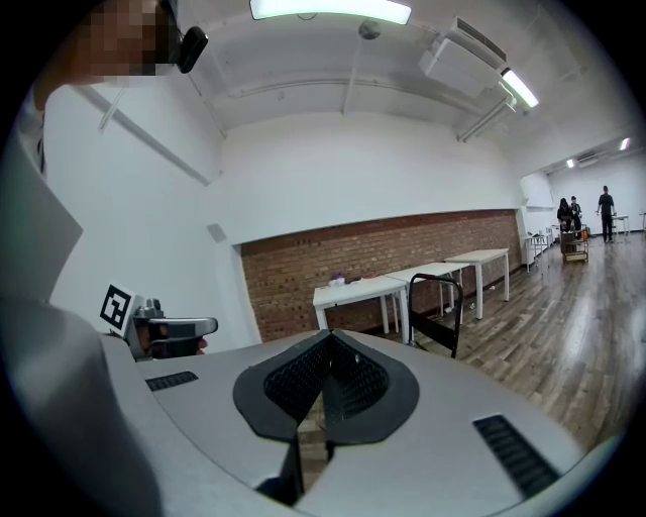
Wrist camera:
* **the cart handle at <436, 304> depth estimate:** 1.87 meters.
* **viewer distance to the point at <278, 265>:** 1.73 meters.
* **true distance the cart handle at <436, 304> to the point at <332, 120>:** 2.93 meters.
